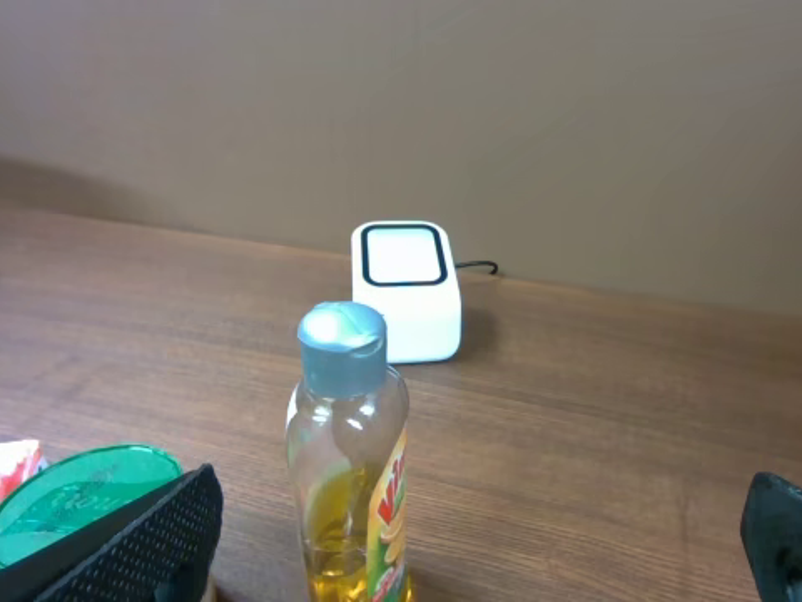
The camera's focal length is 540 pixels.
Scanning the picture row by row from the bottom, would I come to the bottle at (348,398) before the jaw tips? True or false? False.
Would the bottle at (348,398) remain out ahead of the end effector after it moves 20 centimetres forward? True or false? False.
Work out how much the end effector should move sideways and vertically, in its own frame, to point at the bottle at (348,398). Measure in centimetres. 4.8 centimetres to the left, 4.1 centimetres down.
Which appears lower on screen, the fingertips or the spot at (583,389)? The fingertips.
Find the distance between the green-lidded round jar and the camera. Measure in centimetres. Approximately 22.2 centimetres.
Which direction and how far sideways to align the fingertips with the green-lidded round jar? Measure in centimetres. 15.9 centimetres to the left.
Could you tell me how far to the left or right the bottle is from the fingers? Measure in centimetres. 4.8 centimetres to the left.
